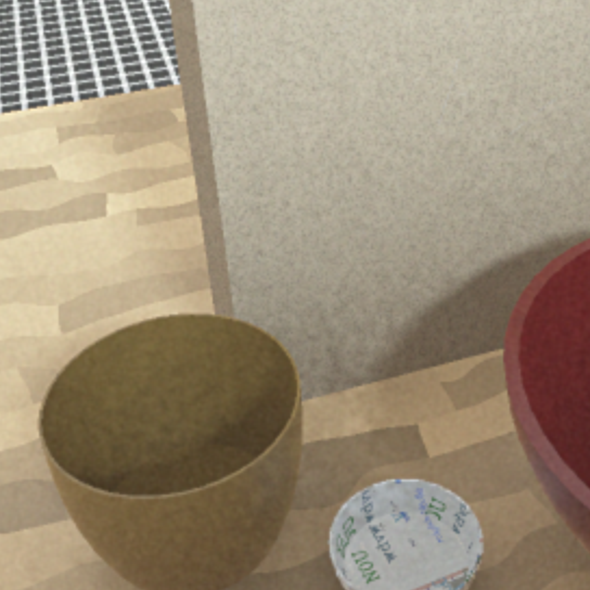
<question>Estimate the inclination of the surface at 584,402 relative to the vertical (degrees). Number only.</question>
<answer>34</answer>
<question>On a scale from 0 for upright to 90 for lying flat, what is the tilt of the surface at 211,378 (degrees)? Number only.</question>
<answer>8</answer>
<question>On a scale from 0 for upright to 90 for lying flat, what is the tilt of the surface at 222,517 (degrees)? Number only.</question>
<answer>3</answer>
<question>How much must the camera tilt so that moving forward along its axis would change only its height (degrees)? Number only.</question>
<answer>52</answer>
